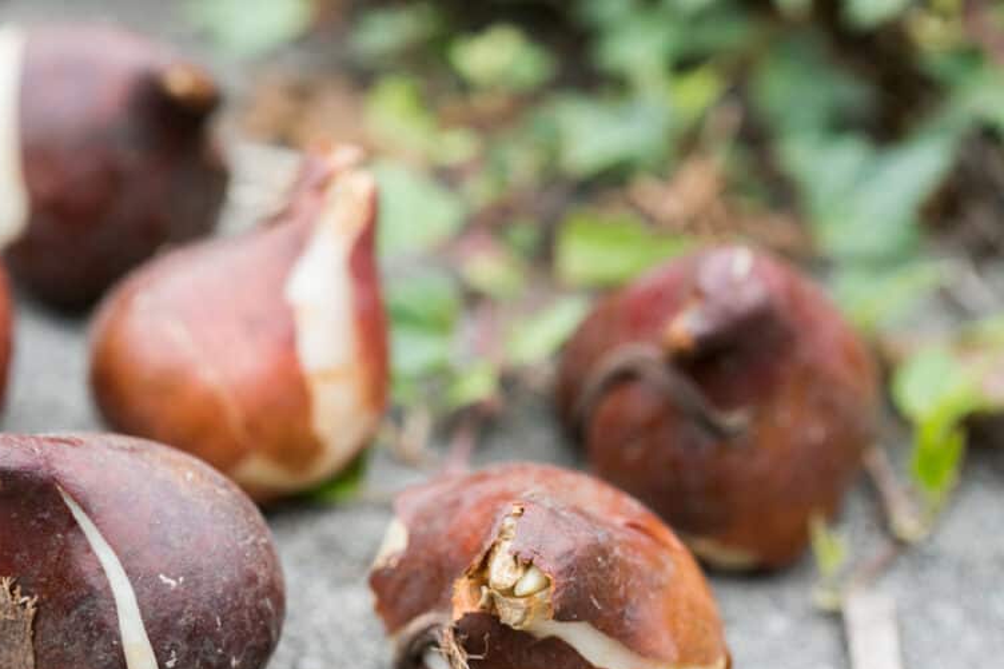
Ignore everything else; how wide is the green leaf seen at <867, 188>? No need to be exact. ~2 cm
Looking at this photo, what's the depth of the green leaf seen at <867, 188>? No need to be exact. ~34 cm
